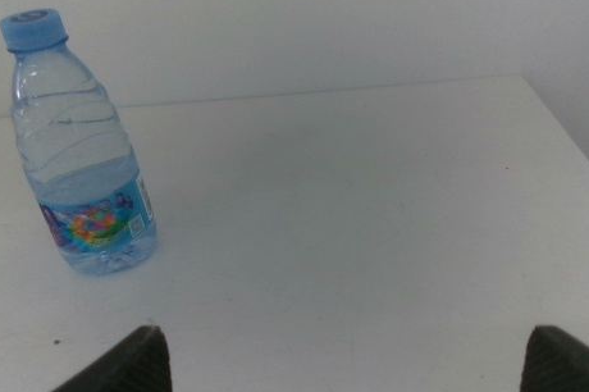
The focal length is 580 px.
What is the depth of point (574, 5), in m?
0.58
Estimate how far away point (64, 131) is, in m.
0.33
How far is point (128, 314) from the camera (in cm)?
35.3
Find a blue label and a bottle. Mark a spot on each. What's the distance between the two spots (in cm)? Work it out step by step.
Blue label: at (94, 227), depth ~ 35.8 cm
Bottle: at (74, 146), depth ~ 33.5 cm
Gap in the image plane ~ 4.7 cm
Depth gap = 35.8 - 33.5 = 2.3 cm
Straight-line distance = sqrt(gap in the image plane**2 + depth gap**2) = sqrt(4.7**2 + 2.3**2) = 5.2 cm
